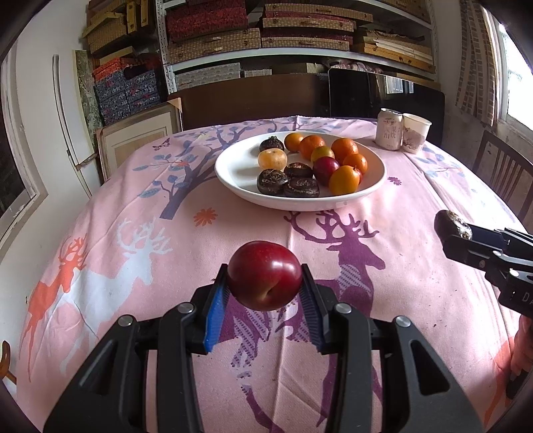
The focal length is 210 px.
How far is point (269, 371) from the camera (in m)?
0.12
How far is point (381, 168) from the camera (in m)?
0.26
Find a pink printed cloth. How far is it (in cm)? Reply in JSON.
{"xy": [154, 236], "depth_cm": 23.2}
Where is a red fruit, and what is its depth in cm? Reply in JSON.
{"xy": [263, 271], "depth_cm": 9.5}
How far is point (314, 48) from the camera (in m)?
0.86
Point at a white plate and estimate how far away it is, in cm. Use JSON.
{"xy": [237, 169], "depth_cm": 31.9}
